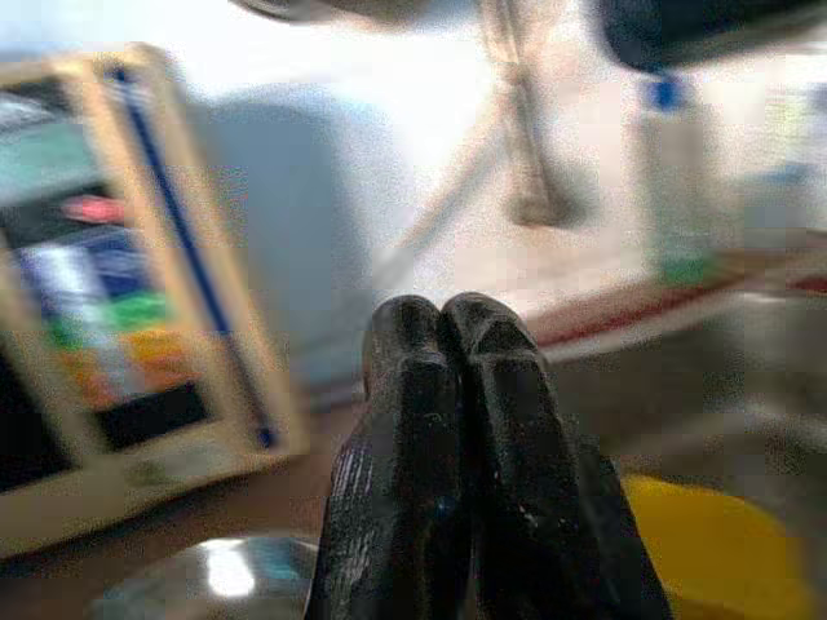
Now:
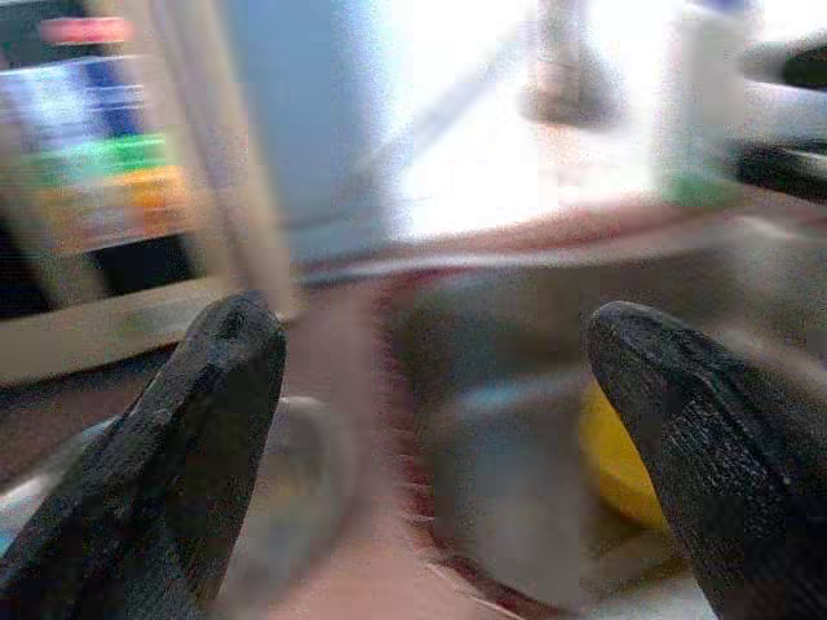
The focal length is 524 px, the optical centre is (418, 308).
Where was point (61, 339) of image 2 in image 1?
[77, 497]
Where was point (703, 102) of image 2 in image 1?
[672, 190]
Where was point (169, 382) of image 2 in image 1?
on the gripper
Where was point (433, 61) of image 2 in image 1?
[415, 186]
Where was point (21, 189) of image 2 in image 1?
[40, 356]
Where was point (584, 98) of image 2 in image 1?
[561, 200]
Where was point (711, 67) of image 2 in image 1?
[672, 160]
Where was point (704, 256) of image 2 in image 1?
[705, 332]
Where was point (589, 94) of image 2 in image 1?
[565, 196]
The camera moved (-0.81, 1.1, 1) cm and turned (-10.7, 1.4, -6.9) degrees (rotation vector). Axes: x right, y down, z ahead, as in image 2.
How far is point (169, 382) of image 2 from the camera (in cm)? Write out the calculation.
Same point in image 1: it moves with the camera, so can't triangulate
Depth by eye ≈ 7.0 cm
